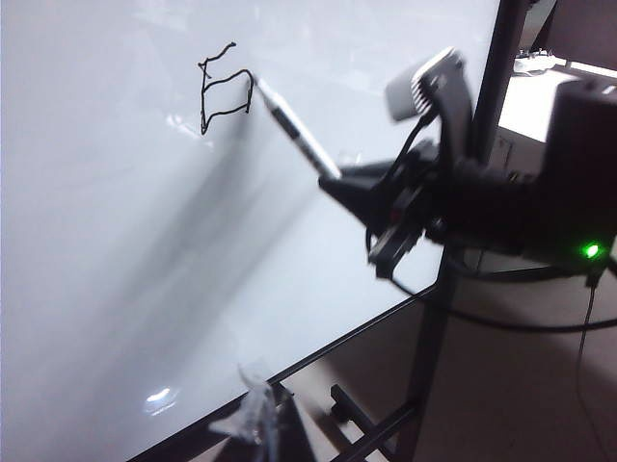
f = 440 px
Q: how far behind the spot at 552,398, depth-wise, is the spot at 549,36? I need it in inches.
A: 12.9 in
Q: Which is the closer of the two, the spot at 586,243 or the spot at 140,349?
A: The spot at 586,243
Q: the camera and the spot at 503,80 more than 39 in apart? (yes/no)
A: No
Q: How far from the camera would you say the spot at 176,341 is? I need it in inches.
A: 17.1 in
